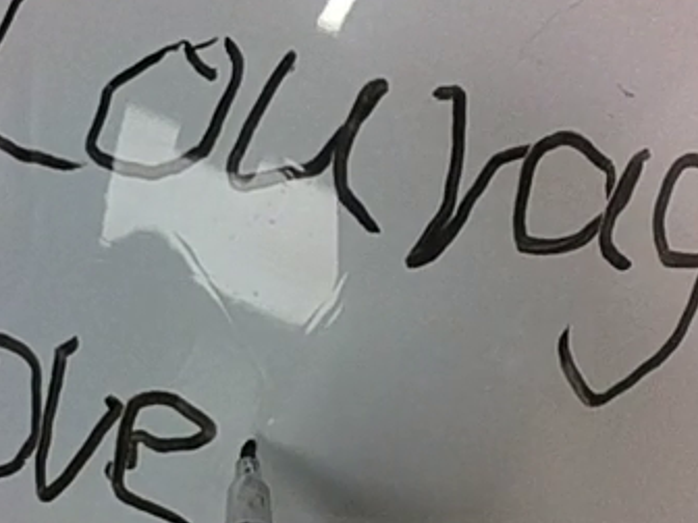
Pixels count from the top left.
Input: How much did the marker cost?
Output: Can't tell from the photo.
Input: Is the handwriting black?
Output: Yes, it's black.
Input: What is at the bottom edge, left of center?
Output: It's a marker with a dark tip pointing upward.
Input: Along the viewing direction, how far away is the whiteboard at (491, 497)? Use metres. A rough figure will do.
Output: 0.14 m
